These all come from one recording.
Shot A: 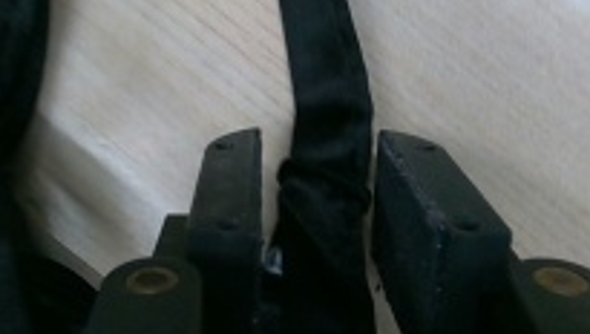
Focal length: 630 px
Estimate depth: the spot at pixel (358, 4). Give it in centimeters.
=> 11.3 cm.
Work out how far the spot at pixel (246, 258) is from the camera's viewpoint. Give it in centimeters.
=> 7.3 cm.
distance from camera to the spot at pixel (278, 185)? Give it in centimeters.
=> 9.8 cm.
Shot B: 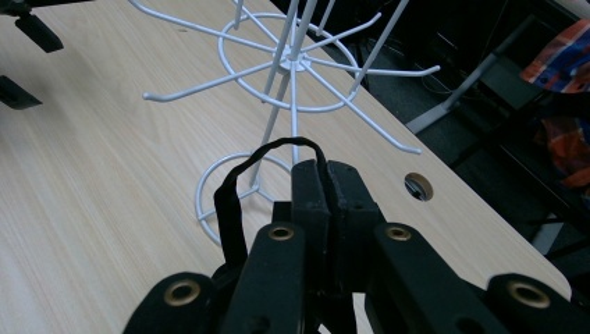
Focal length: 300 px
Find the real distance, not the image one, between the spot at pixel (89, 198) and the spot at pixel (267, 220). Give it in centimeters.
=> 19.2 cm.
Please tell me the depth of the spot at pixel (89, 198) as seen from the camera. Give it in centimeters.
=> 31.8 cm.
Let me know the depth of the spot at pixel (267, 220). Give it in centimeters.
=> 35.6 cm.
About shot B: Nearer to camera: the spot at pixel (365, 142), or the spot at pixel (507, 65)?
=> The spot at pixel (365, 142).
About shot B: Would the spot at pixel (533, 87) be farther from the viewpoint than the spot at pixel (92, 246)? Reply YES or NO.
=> YES.
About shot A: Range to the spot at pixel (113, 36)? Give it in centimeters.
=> 11.4 cm.
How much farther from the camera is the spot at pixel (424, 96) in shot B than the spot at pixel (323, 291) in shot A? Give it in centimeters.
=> 155.8 cm.
